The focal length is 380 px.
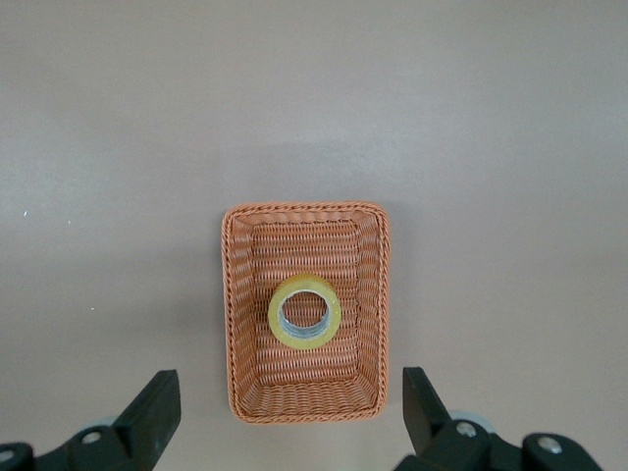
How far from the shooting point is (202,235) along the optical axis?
0.607 metres

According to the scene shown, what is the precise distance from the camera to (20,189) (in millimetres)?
588

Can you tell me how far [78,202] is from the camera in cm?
59.4

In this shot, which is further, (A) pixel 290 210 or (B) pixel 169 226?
(B) pixel 169 226

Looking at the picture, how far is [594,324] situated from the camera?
0.646 m

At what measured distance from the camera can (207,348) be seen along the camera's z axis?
2.066 feet

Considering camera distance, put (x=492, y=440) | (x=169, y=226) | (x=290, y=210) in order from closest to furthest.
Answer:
(x=492, y=440) → (x=290, y=210) → (x=169, y=226)

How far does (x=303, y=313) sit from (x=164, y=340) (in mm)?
235

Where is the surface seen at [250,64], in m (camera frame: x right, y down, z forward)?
(-0.100, -0.264, 0.576)

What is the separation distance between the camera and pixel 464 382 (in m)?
0.651

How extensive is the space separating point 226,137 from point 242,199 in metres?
0.099

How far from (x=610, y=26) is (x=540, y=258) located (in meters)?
0.375

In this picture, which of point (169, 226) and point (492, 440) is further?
point (169, 226)

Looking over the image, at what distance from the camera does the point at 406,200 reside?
2.004 ft

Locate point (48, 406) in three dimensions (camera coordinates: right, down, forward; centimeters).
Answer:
(-44.9, 28.4, 63.0)

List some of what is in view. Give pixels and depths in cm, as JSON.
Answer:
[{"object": "tape", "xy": [304, 312], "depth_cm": 62.6}, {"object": "basket", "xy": [239, 293], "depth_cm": 57.8}]

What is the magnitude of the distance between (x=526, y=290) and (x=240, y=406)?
1.645 ft

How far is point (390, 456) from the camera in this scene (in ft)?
2.166
